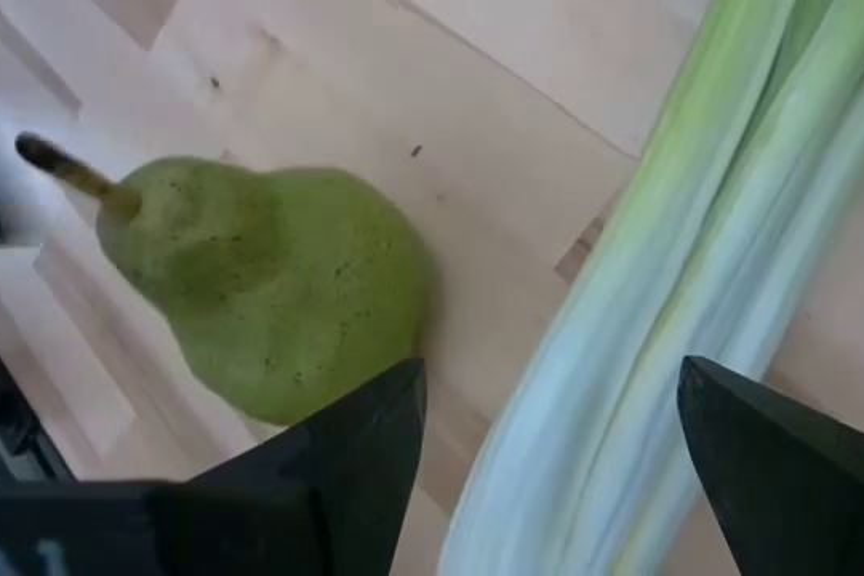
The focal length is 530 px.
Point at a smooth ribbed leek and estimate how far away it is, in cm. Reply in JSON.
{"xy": [805, 74], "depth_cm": 11.7}
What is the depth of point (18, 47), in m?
0.30
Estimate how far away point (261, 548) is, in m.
0.05
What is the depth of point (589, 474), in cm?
12.6
